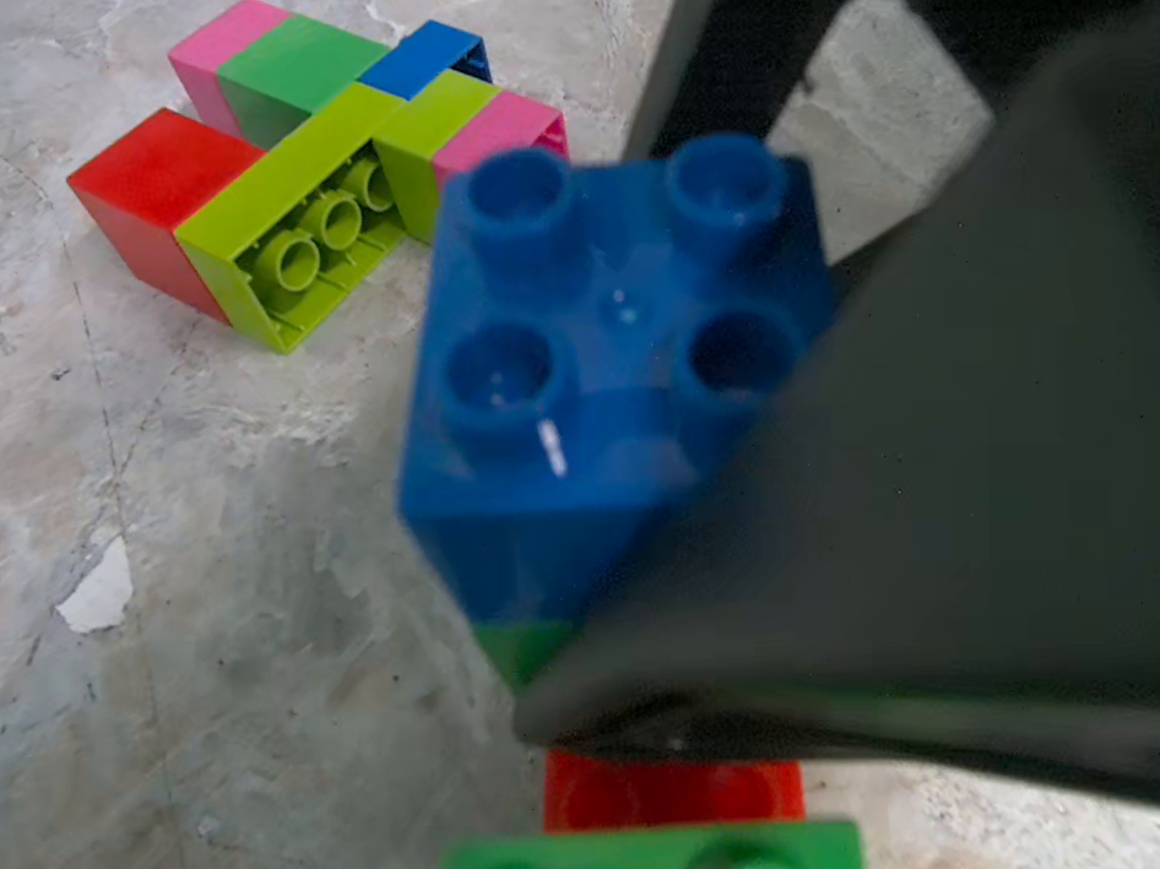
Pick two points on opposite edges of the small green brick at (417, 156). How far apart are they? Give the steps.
Real size: about 3.7 cm
Endpoints: (397, 203), (456, 72)
Size in the image = sqrt((456 - 397)^2 + (203 - 72)^2) = 144 px
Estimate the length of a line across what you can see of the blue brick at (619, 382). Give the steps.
Real size: about 3.3 cm
Endpoints: (587, 603), (652, 162)
Size in the image = sqrt((652 - 587)^2 + (603 - 162)^2) = 446 px
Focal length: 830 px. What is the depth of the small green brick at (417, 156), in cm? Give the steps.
Depth = focal length * real size / size in the image = 830 * 3.7 / 144 = 21.3 cm
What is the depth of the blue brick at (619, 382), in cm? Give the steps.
Depth = focal length * real size / size in the image = 830 * 3.3 / 446 = 6.1 cm
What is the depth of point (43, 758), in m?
0.162
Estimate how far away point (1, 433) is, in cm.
20.6
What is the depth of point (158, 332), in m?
0.222
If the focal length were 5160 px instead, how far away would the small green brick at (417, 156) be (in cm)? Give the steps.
Depth = focal length * real size / size in the image = 5160 * 3.7 / 144 = 132.6 cm
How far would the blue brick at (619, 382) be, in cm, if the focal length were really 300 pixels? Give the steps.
Depth = focal length * real size / size in the image = 300 * 3.3 / 446 = 2.2 cm
